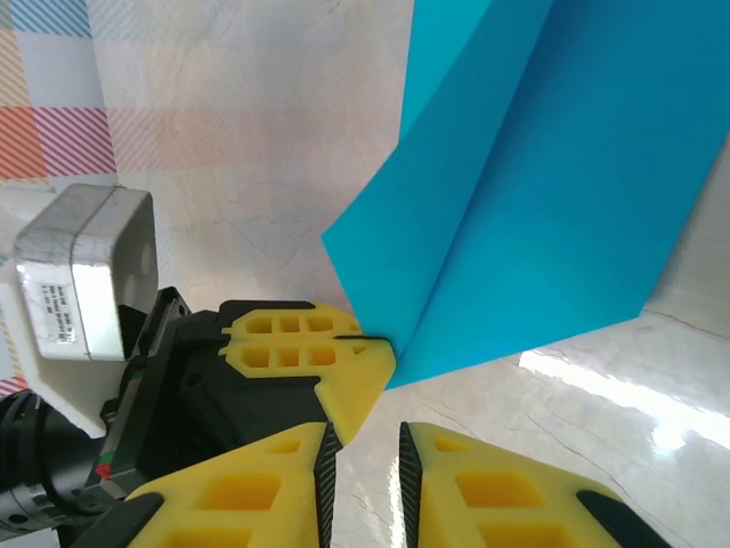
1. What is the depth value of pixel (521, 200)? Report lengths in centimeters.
12.7 centimeters.
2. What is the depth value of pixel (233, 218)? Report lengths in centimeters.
30.4 centimeters.
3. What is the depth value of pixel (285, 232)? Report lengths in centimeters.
24.8 centimeters.
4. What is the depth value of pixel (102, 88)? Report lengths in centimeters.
55.5 centimeters.
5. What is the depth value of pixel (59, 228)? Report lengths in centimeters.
11.7 centimeters.
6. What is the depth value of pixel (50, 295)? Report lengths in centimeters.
11.9 centimeters.
